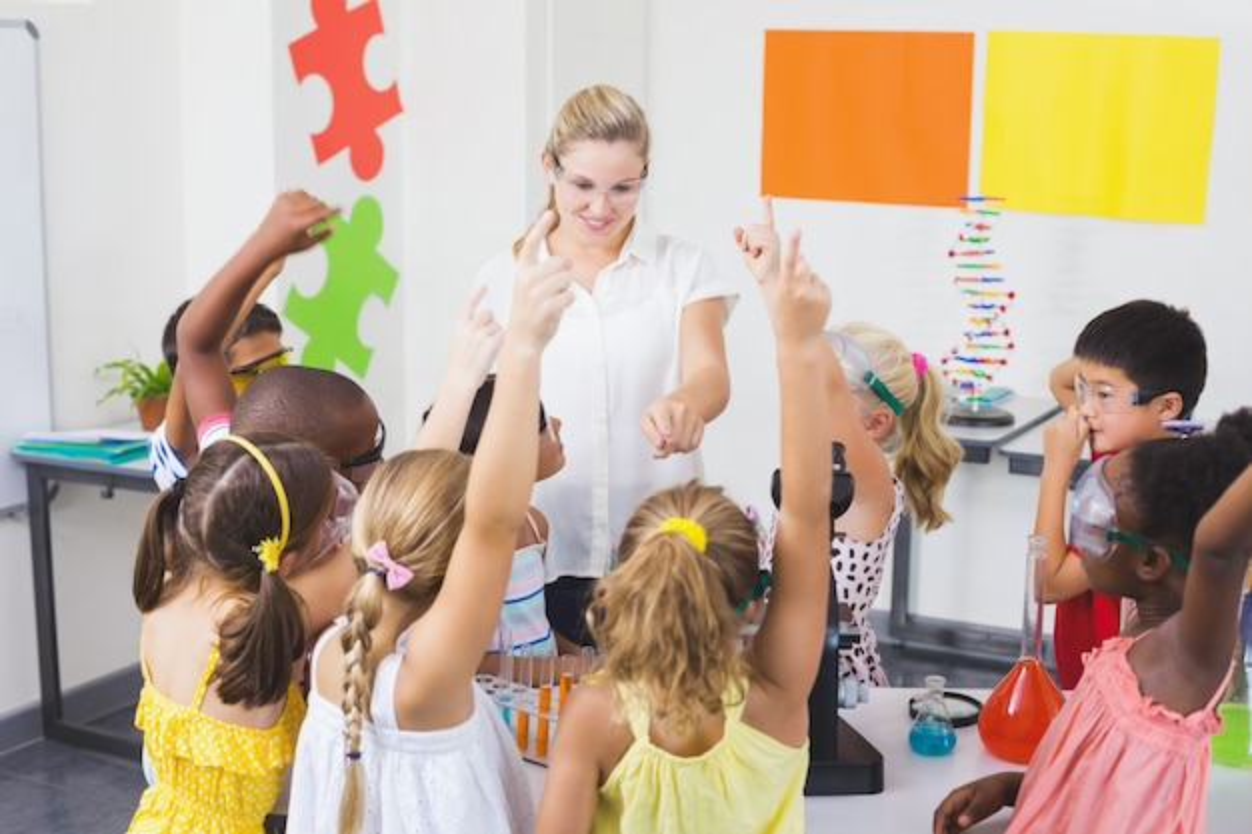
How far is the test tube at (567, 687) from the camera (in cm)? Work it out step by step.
Edge pixels: (562, 655), (560, 716)
Real span ≈ 8.0 cm
Span in the image = √((562 - 560)² + (716 - 655)²) = 61 px
Focal length ≈ 1510 px
Distance from the camera = focal length · real span / span in the image = 1510 · 8.0 / 61 = 198.0 cm
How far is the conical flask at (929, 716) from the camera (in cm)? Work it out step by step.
Edge pixels: (932, 675), (932, 757)
Real span ≈ 10.7 cm
Span in the image = 757 - 675 = 82 px
Distance from the camera = focal length · real span / span in the image = 1510 · 10.7 / 82 = 197.0 cm
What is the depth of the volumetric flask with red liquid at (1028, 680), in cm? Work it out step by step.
Edge pixels: (1044, 538), (985, 749)
Real span ≈ 28.2 cm
Span in the image = √((1044 - 985)² + (749 - 538)²) = 219 px
Distance from the camera = focal length · real span / span in the image = 1510 · 28.2 / 219 = 194.4 cm
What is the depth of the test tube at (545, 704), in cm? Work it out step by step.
Edge pixels: (551, 658), (540, 762)
Real span ≈ 13.5 cm
Span in the image = √((551 - 540)² + (762 - 658)²) = 105 px
Distance from the camera = focal length · real span / span in the image = 1510 · 13.5 / 105 = 194.1 cm
